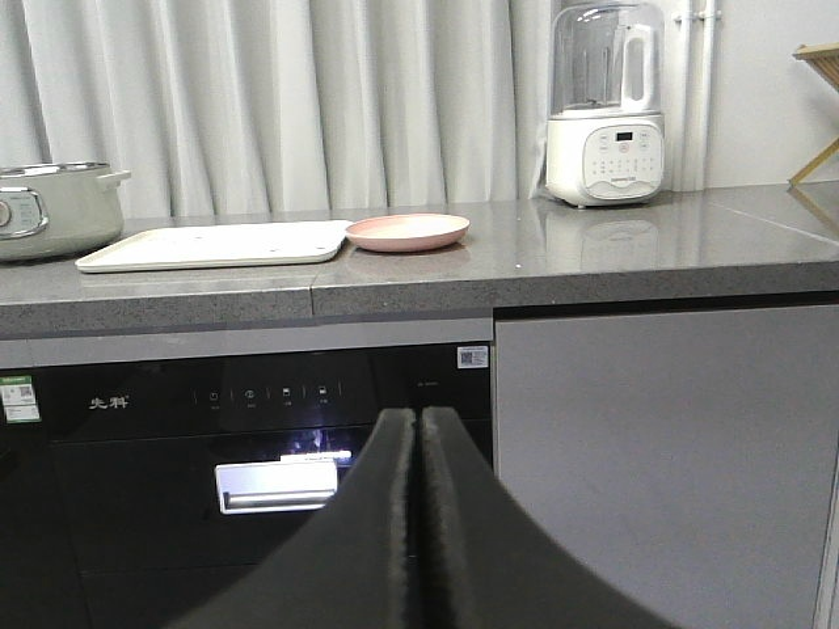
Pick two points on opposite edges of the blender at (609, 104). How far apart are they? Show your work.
True size ≈ 22.6 cm
Endpoints: (551, 104), (660, 104)
Size in pixels = 660 − 551 = 109 px
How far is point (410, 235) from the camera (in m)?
1.06
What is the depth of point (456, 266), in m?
0.87
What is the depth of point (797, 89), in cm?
135.8
